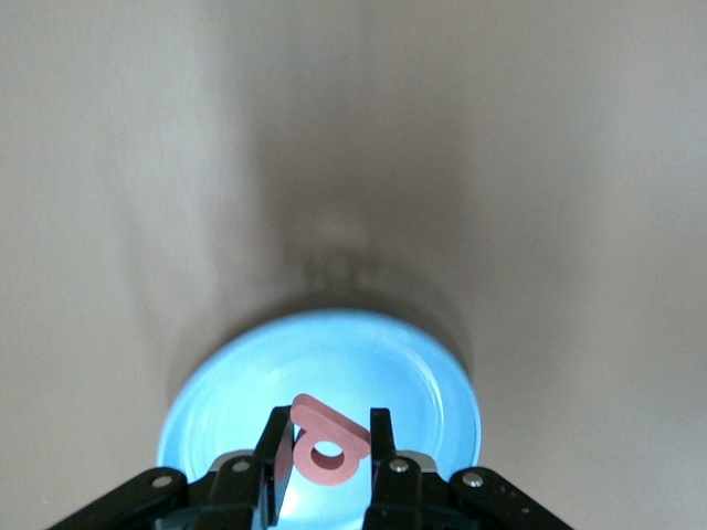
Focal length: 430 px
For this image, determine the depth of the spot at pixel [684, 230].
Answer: 285 mm
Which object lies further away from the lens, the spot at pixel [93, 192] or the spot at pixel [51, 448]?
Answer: The spot at pixel [51, 448]
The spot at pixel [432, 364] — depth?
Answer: 263 mm
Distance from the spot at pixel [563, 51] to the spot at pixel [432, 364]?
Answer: 196 mm
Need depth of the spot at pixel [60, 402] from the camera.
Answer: 246 mm
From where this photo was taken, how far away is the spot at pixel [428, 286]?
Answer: 265 mm
